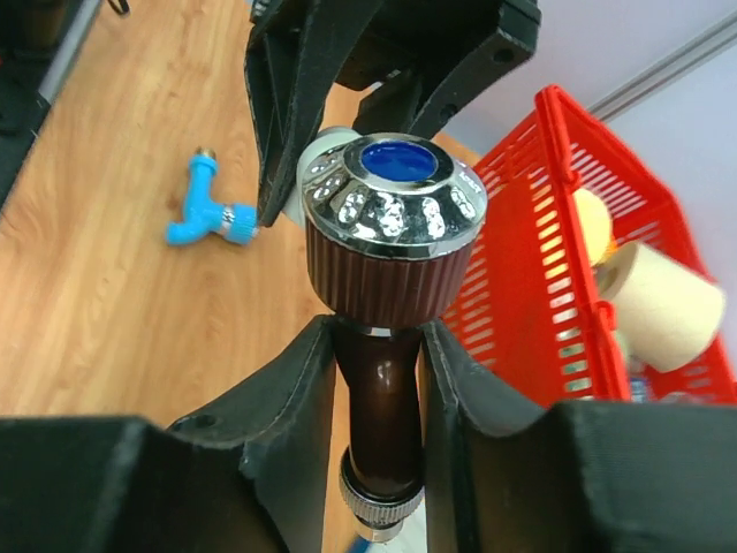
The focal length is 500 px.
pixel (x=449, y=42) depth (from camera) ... 189 millimetres
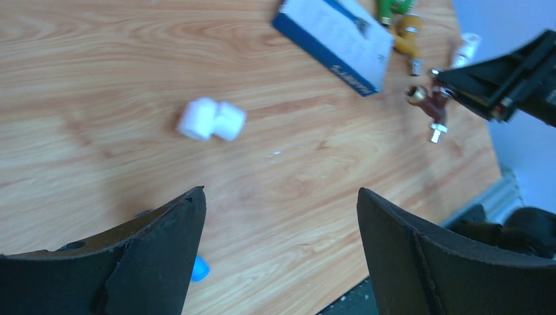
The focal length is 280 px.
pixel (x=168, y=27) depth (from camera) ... 311 millimetres
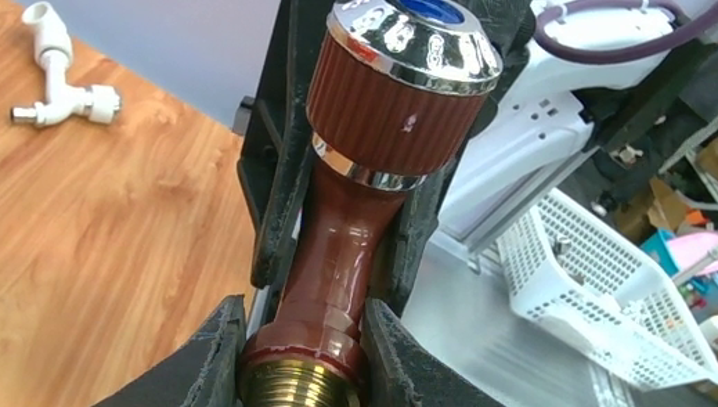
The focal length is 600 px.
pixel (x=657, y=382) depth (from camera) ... 904 millimetres
